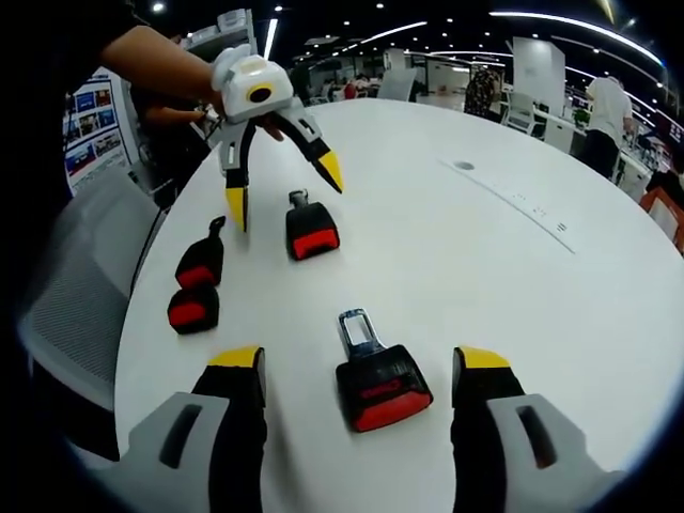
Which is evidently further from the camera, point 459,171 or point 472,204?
point 459,171

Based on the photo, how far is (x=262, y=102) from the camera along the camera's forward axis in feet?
0.581

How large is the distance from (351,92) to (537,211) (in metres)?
5.144

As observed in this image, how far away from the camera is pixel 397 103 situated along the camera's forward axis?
3.720 ft

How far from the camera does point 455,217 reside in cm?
25.9

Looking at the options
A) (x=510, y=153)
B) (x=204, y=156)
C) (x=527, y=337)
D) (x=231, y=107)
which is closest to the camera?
(x=527, y=337)

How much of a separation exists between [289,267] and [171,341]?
157 millimetres

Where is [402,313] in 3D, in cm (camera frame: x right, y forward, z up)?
(4.3, 17.4, -5.2)

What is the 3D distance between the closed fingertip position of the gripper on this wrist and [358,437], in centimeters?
6.1

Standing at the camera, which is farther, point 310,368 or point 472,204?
point 472,204

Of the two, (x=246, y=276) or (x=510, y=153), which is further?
(x=510, y=153)

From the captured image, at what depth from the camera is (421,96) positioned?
4328 mm

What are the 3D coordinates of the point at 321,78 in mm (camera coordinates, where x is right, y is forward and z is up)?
(-705, 4520, 4357)

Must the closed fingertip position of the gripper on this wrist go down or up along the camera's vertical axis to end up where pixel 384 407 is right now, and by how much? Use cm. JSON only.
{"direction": "down", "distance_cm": 2.5}

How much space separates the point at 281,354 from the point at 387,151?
440 mm

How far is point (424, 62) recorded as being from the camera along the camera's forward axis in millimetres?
4188

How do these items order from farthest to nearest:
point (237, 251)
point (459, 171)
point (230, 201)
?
point (459, 171)
point (237, 251)
point (230, 201)

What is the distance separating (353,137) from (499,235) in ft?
1.573

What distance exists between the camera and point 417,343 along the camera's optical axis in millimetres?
153

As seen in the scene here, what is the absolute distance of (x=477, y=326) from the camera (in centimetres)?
15.3

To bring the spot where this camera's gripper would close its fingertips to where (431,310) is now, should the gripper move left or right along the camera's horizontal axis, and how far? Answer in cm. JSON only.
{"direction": "right", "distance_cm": 6.4}

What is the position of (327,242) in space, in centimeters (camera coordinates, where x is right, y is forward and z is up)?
(-2.1, 22.7, 0.8)

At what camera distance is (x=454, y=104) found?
387.4cm

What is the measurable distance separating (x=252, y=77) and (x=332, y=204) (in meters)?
0.198

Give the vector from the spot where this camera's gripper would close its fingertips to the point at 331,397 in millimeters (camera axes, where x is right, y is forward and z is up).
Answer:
(-16, 5, -39)

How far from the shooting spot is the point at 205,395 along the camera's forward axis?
0.055m

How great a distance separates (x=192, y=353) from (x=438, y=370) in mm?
210
